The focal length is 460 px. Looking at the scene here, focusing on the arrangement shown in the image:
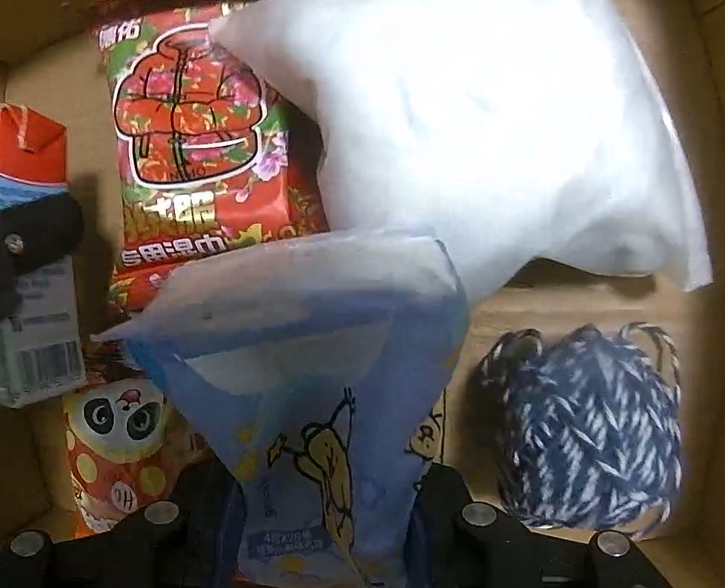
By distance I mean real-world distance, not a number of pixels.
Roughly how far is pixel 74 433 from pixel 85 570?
79 mm

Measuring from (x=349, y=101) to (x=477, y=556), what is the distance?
92mm

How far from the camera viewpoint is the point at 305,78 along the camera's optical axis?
0.322ft

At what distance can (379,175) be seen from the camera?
0.304 ft

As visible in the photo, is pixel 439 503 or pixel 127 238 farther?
pixel 127 238

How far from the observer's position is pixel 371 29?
0.086 meters

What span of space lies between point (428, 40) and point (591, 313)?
10.5 cm

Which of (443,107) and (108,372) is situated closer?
(443,107)

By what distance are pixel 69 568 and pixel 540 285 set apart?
0.149 meters

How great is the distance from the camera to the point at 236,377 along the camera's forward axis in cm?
8.1

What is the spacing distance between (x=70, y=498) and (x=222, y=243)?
0.554ft

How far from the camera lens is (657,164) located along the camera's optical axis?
86 mm

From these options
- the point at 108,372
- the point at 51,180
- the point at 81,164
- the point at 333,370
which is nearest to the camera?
the point at 333,370

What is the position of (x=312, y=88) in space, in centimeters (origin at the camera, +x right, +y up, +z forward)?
(-1.1, 4.8, 9.9)

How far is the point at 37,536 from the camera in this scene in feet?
0.194

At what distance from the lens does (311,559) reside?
0.092m

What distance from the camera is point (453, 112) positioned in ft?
0.279

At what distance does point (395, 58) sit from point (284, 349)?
0.062 meters

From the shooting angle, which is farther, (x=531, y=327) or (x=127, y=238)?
(x=531, y=327)

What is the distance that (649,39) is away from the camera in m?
0.126

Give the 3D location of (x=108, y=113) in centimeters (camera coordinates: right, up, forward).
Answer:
(-9.9, 7.3, 15.1)

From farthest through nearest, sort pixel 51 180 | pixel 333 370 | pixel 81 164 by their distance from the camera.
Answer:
pixel 81 164, pixel 51 180, pixel 333 370

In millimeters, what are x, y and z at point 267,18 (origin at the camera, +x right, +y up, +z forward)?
(-22, 69, 97)
